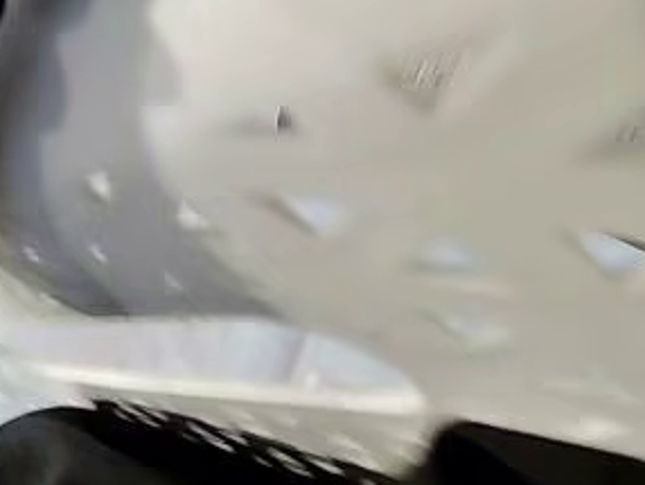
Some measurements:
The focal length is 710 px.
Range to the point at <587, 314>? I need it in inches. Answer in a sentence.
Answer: The depth is 3.4 inches.
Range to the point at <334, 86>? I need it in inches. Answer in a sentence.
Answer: The depth is 3.0 inches.
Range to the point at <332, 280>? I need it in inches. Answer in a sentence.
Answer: The depth is 3.8 inches.
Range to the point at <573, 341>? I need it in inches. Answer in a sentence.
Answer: The depth is 3.5 inches.
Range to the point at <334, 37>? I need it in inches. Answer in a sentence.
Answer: The depth is 2.7 inches.
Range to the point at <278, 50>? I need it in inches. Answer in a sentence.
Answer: The depth is 2.8 inches.
